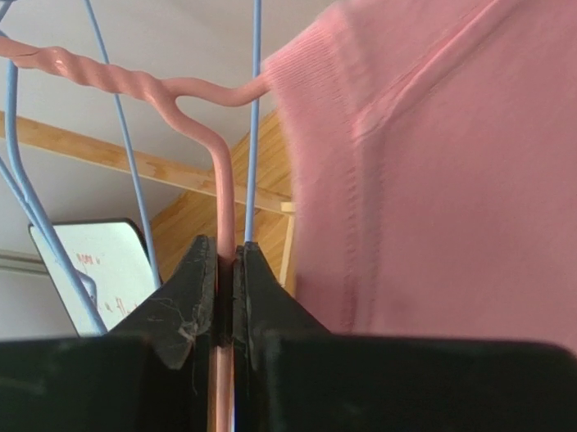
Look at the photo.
| depth to the point at (165, 226) (cm) | 97.2 |
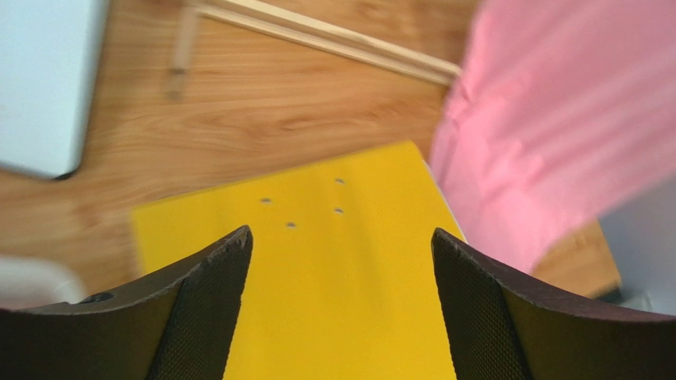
| depth to the point at (545, 140) (cm) | 53.2 |
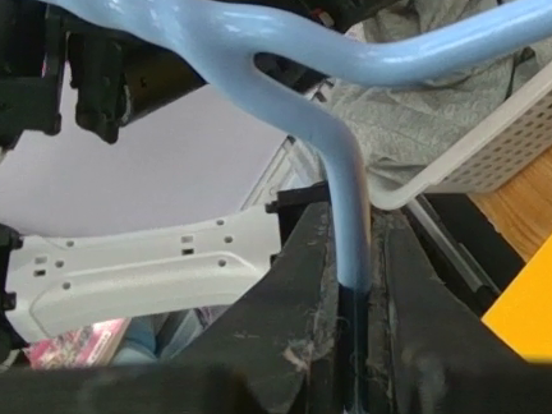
| depth to the point at (244, 313) (cm) | 9.7 |
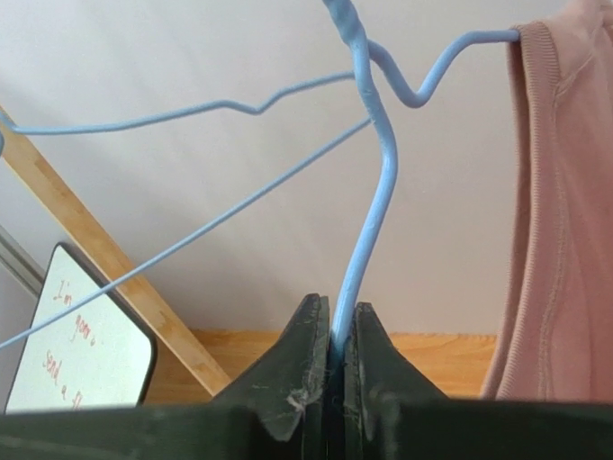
| depth to the point at (400, 303) (cm) | 69.4 |
